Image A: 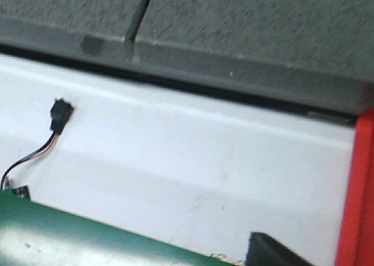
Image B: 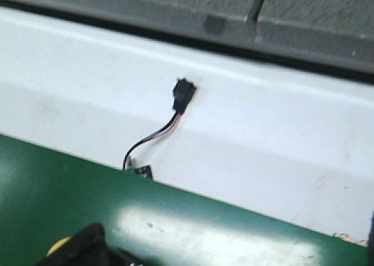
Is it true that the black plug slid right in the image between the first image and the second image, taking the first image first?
yes
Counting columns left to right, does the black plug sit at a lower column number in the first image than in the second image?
yes
